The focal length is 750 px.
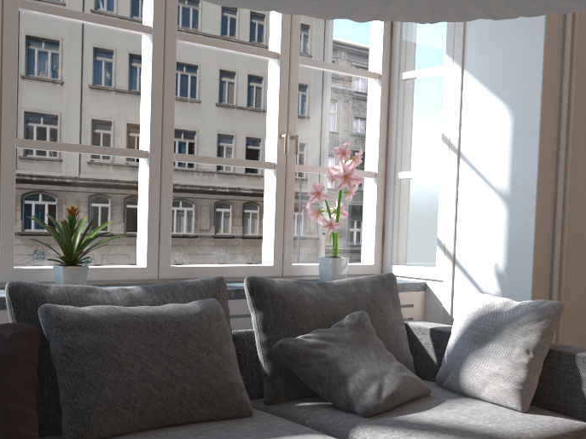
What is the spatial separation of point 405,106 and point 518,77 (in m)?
28.3

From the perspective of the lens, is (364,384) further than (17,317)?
Yes

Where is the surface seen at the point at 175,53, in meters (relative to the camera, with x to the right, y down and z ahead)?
(-0.52, -0.73, 3.33)

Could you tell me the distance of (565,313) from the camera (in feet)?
11.8

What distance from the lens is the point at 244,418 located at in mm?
2491

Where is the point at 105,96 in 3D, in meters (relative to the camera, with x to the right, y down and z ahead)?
(-12.80, -8.35, 51.73)

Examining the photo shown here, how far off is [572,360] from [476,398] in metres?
0.39

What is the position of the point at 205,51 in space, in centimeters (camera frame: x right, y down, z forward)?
(-599, -1153, 5241)

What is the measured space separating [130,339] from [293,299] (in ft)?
2.61

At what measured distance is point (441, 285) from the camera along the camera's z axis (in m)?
3.84

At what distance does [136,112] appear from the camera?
52.0 meters

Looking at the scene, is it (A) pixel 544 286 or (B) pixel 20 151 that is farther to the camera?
(B) pixel 20 151

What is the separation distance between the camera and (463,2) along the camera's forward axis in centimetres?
117

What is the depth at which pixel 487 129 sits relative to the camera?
12.0ft

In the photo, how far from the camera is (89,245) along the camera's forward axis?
5129 centimetres

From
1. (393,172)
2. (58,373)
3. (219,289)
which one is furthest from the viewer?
(393,172)

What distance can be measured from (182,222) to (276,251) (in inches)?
1926

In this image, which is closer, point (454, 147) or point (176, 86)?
point (454, 147)

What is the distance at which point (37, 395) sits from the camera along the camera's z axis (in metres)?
2.26

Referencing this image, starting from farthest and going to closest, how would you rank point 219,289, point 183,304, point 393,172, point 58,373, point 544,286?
point 393,172 > point 544,286 > point 219,289 > point 183,304 > point 58,373

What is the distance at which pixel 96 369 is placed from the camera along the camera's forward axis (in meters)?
2.23

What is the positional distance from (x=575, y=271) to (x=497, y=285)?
401mm

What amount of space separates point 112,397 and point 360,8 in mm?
1468
